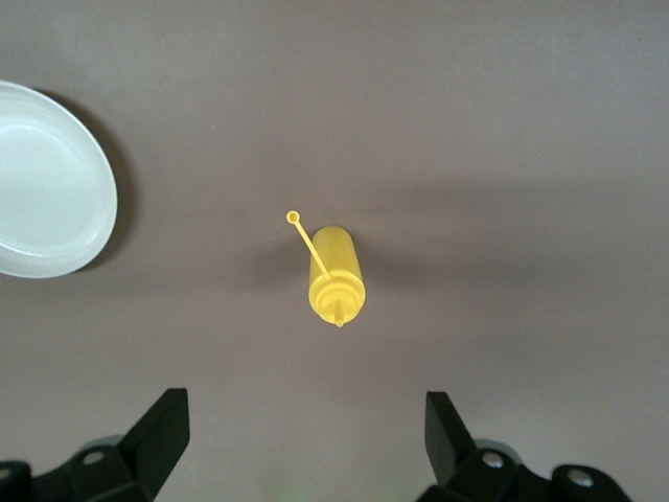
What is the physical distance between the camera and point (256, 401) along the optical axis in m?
0.535

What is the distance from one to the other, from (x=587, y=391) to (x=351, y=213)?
16.45 inches

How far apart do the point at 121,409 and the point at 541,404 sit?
570mm

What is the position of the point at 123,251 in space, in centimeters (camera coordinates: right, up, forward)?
(-24.3, 0.1, 45.9)

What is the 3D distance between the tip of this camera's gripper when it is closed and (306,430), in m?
0.434

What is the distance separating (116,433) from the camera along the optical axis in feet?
1.778

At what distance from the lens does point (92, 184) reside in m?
0.425

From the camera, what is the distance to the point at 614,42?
1.343ft

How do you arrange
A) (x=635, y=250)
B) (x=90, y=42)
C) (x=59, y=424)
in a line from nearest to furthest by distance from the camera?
(x=90, y=42) → (x=635, y=250) → (x=59, y=424)

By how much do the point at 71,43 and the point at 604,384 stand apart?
752 mm

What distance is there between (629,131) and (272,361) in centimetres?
49.2

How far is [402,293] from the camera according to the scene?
490 millimetres

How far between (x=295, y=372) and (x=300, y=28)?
0.396m

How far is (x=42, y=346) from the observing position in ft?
1.621

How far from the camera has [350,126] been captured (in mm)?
424

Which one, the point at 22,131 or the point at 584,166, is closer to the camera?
the point at 22,131

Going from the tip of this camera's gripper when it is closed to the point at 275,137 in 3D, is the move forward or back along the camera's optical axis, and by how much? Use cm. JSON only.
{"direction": "forward", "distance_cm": 26.1}

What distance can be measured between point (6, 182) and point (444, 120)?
0.467 meters

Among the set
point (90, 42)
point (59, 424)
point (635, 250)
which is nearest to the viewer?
point (90, 42)

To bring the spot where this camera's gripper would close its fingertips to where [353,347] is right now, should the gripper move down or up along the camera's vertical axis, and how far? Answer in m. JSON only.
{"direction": "down", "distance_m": 0.061}

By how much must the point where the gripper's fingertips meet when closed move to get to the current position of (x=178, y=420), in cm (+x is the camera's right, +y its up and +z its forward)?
(-4.5, 0.0, -2.2)

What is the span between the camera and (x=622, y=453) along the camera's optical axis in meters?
0.596

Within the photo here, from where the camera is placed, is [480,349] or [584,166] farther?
[480,349]

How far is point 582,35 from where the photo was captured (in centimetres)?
40.5

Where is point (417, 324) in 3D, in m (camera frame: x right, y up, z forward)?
(0.100, -0.090, 0.505)

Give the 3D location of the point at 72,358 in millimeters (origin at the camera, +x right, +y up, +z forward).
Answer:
(-331, -132, 501)

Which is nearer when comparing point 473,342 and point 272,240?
point 272,240
